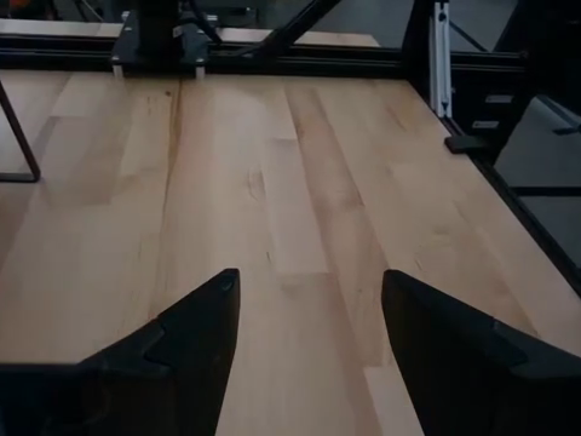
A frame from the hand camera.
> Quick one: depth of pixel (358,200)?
In camera coordinates, pixel (358,200) has a depth of 15 inches.
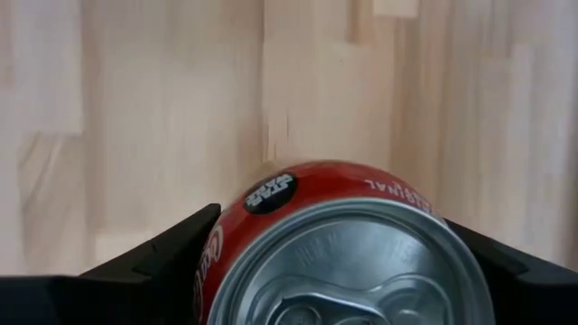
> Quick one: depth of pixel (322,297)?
In camera coordinates, pixel (322,297) has a depth of 3 inches.
